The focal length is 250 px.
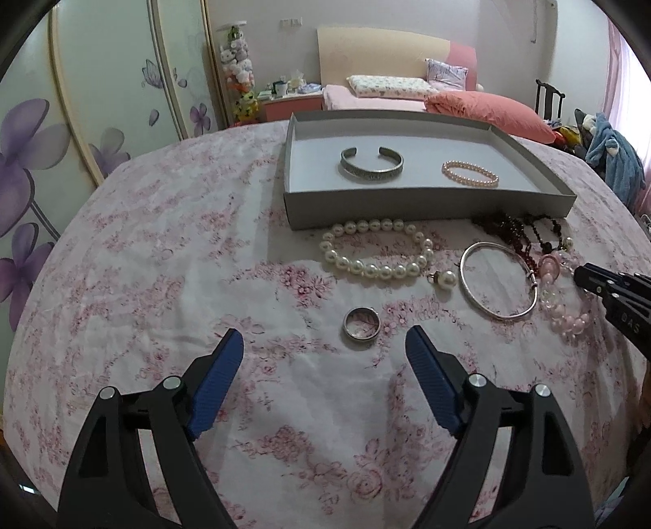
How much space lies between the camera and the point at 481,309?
5.49 inches

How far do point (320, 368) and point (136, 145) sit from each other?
125.0 cm

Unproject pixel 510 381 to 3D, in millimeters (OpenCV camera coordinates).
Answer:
(111, 69, 106)

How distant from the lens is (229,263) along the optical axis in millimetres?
174

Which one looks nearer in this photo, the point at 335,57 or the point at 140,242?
the point at 140,242

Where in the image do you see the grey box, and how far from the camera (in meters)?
[427,207], 0.181 meters

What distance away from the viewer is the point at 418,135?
0.309m

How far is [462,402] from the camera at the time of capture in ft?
0.205

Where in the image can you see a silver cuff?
(372, 165)

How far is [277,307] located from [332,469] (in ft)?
0.325

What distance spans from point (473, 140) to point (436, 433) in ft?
1.309

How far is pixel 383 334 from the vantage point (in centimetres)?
13.5

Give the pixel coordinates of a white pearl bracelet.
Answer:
[376, 248]

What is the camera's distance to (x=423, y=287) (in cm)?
15.4

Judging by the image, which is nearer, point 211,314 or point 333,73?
point 211,314

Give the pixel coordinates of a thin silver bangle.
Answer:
(505,315)

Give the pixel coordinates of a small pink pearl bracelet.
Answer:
(470, 174)

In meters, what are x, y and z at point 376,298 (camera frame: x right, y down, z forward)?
(0.032, 0.020, 0.151)

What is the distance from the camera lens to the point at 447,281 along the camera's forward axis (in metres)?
0.146

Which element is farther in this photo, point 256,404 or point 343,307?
point 343,307

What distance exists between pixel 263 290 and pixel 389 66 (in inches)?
90.30

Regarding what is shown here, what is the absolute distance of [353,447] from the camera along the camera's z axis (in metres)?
0.096

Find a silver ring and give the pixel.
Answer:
(346, 326)
